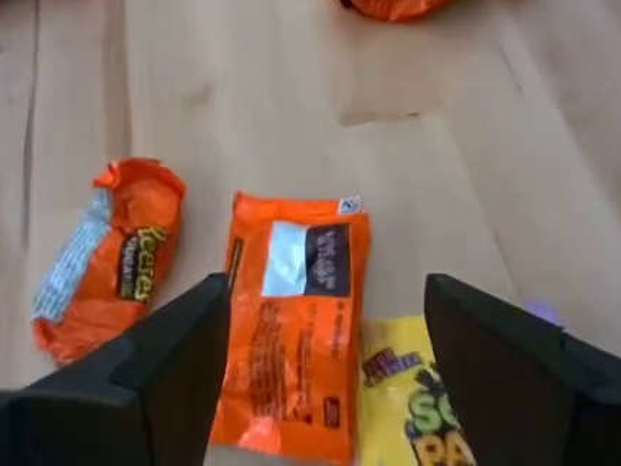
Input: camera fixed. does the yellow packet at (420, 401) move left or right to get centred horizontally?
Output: left
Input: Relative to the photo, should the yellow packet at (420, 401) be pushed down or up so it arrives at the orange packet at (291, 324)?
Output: up
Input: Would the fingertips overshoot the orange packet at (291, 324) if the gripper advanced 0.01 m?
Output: no
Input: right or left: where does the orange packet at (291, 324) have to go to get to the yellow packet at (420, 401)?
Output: right
